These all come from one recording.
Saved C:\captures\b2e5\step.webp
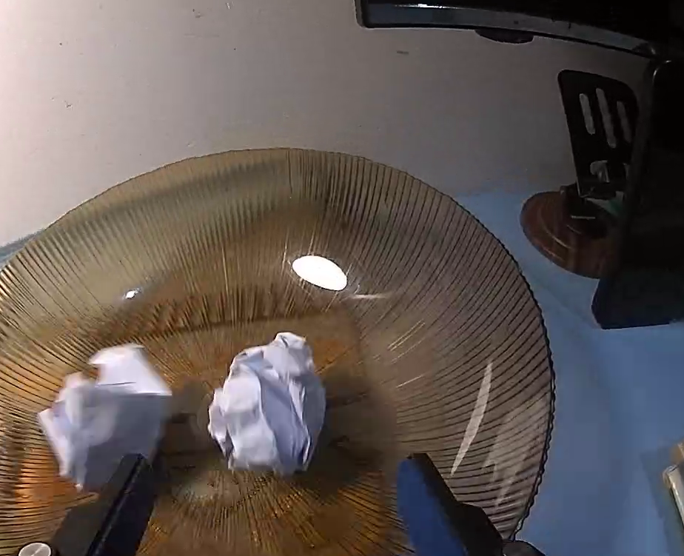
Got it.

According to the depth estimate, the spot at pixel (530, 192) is 35.1 centimeters from the camera.
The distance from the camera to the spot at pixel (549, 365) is 14.6 centimeters.
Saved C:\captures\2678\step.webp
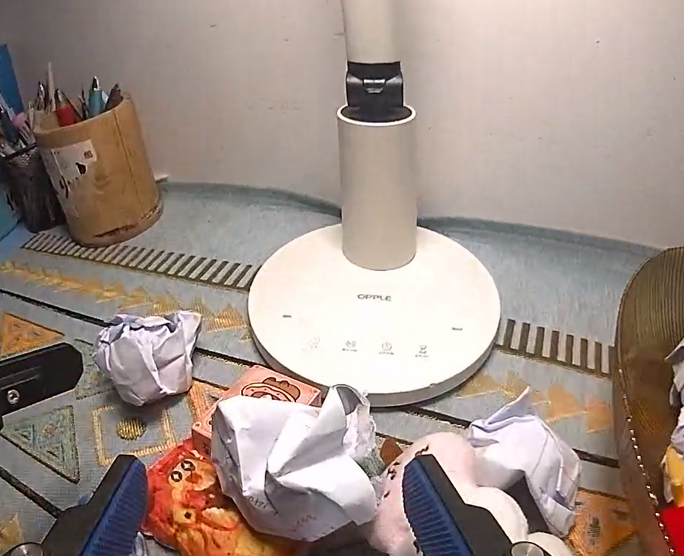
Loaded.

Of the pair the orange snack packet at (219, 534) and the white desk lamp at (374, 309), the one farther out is the white desk lamp.
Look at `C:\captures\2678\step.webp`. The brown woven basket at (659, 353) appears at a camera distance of 22.4 centimeters.
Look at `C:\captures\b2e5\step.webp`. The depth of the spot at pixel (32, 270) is 21.6 centimeters.
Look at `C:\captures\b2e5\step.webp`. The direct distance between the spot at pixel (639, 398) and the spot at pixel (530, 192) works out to 18.9 centimeters.
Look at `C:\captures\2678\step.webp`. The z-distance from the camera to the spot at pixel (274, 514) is 14.6 centimeters.
